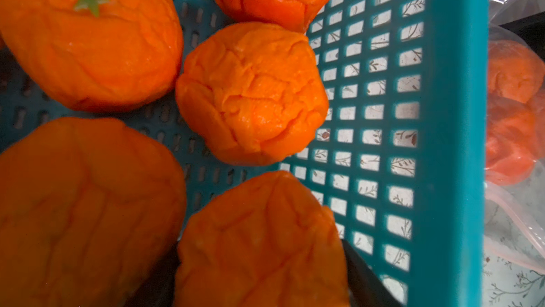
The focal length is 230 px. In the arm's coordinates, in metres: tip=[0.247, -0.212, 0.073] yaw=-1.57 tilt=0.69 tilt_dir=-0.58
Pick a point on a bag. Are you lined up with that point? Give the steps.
Bag: pixel (525, 134)
Going straight down, the gripper lands at: (260, 250)
Gap right in the image ≈ 0.216 m
Gap up in the image ≈ 0.046 m
Image right, in the arm's axes = (cos(yaw), sin(yaw)) = (cos(-1.57), sin(-1.57)) = (0.001, -1.000)
Image up, in the arm's axes = (-sin(yaw), cos(yaw)) = (1.000, 0.001)
Move = gap right × image right + gap up × image up = 0.216 × (0.001, -1.000) + 0.046 × (1.000, 0.001) = (0.046, -0.216) m
Goal = tip + move = (0.247, -0.212) + (0.046, -0.216) = (0.293, -0.428) m
Distance to move = √(0.046² + (-0.216)²) = 0.221 m
Lined up (within 0.02 m)? 0.221 ≥ 0.02, so no
